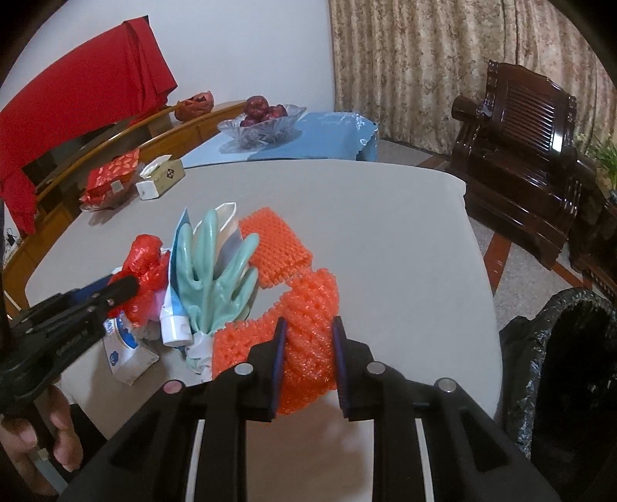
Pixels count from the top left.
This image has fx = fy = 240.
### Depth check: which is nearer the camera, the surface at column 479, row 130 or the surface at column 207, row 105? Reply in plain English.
The surface at column 479, row 130 is in front.

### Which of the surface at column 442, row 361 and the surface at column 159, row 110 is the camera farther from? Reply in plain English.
The farther one is the surface at column 159, row 110.

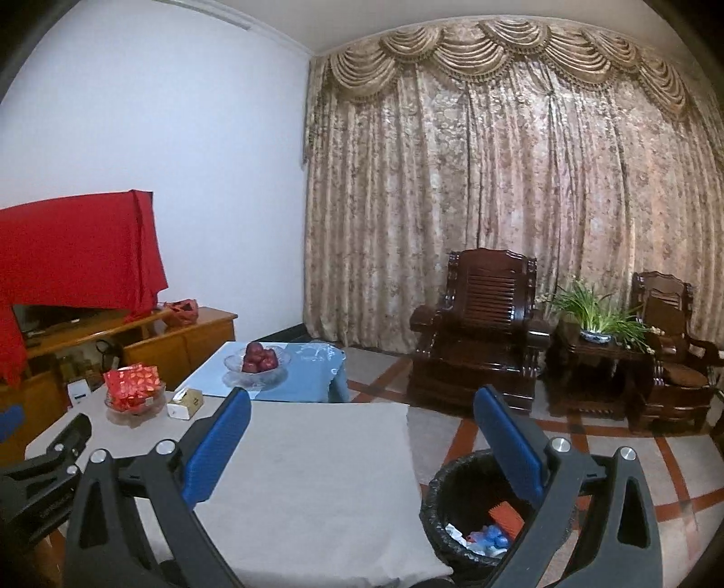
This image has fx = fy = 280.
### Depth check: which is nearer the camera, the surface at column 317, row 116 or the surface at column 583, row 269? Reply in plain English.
The surface at column 583, row 269 is in front.

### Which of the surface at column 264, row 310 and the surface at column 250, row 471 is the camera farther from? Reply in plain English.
The farther one is the surface at column 264, row 310.

